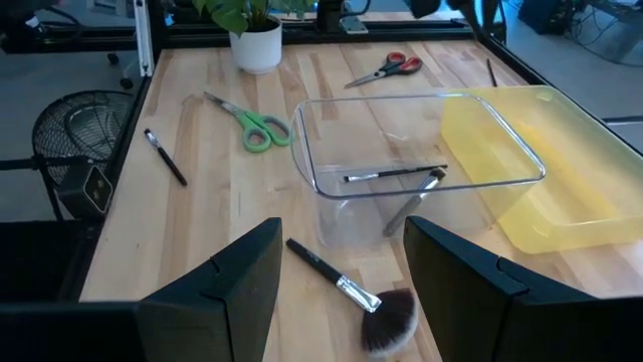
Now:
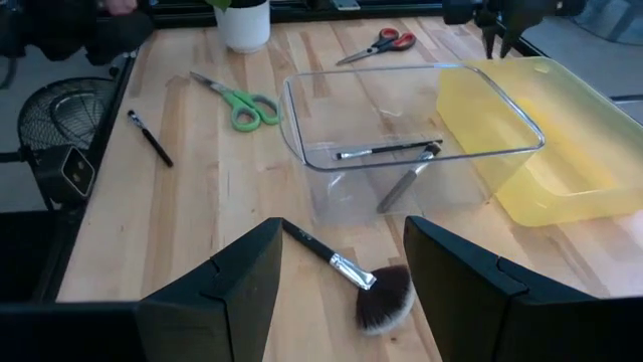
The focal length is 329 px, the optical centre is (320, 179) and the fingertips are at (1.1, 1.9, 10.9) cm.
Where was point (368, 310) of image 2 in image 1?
[373, 332]
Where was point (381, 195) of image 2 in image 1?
[387, 219]
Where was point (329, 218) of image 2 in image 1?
[336, 241]
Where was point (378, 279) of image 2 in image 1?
[383, 302]
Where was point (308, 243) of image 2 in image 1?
[316, 265]
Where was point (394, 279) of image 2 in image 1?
[398, 302]
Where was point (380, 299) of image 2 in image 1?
[384, 322]
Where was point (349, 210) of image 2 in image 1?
[355, 233]
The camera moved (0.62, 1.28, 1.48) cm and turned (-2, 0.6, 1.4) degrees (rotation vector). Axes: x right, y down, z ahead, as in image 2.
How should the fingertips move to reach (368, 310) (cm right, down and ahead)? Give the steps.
In image 1: (373, 332)
Lens distortion: small
Corrected for the turn = (373, 332) rotated by (2, -0.6, -1.4) degrees = (372, 317)
Parallax in y = 317 - 310 = 7 px, too small to triangulate
Estimated depth: about 28.6 cm
Right of the camera = (x - centre x) * depth / focal length = (368 - 320) * 28.6 / 329 = 4.2 cm
Down from the camera = (y - centre y) * depth / focal length = (310 - 179) * 28.6 / 329 = 11.4 cm
From the fingertips = (right, down, depth) - fingertips = (4.2, 11.4, 28.6) - (1.1, 1.9, 10.9) = (3.1, 9.5, 17.7) cm
Between the fingers? no
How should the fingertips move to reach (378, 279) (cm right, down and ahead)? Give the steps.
In image 1: (383, 302)
Lens distortion: small
Corrected for the turn = (383, 302) rotated by (2, -0.6, -1.4) degrees = (381, 287)
Parallax in y = 287 - 279 = 8 px, too small to triangulate
Estimated depth: about 30.7 cm
Right of the camera = (x - centre x) * depth / focal length = (378 - 320) * 30.7 / 329 = 5.4 cm
Down from the camera = (y - centre y) * depth / focal length = (279 - 179) * 30.7 / 329 = 9.3 cm
From the fingertips = (right, down, depth) - fingertips = (5.4, 9.3, 30.7) - (1.1, 1.9, 10.9) = (4.3, 7.4, 19.8) cm
Between the fingers? no
